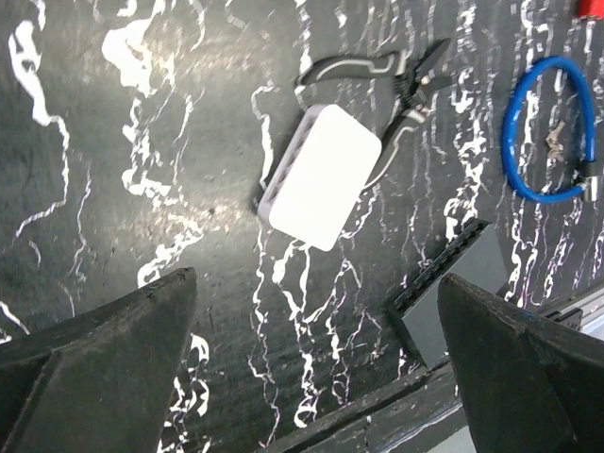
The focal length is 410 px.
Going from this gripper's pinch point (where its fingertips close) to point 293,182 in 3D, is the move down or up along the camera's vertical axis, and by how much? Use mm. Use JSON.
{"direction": "up", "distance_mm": 52}

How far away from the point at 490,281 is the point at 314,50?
346mm

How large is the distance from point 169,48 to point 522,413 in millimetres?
270

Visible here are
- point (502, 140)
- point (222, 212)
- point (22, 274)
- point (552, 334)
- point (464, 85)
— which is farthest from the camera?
point (502, 140)

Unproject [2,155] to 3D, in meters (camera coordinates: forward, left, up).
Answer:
(0.236, 0.168, 0.040)

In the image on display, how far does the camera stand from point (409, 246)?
432 mm

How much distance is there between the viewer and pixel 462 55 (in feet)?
1.304

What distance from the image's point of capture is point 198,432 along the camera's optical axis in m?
0.356

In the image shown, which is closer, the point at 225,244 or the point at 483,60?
the point at 225,244

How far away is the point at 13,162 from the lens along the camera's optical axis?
0.785 ft

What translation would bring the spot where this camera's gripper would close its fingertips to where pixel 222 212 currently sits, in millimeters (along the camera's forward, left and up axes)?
(164, 65, 29)

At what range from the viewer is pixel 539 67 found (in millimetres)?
454

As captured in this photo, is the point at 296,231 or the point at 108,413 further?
the point at 296,231

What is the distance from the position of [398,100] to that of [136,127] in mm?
226

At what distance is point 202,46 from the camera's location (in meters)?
0.274

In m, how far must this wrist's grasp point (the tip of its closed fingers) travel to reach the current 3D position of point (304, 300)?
0.233

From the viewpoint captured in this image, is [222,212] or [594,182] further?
[594,182]

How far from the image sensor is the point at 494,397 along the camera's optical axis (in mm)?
99

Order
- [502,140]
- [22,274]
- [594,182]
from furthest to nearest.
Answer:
[594,182], [502,140], [22,274]

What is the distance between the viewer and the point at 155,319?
115 millimetres

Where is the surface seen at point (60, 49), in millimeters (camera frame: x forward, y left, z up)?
(236, 136, 100)

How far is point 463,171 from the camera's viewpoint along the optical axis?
0.445m

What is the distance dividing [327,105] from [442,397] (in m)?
0.448

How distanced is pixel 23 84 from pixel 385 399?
1.521 ft

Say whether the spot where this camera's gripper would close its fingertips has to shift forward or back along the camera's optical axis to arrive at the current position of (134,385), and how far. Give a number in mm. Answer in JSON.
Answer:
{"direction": "back", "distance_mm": 46}

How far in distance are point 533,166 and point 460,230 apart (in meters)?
0.150

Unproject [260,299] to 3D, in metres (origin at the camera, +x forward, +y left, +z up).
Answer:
(0.352, 0.036, -0.063)
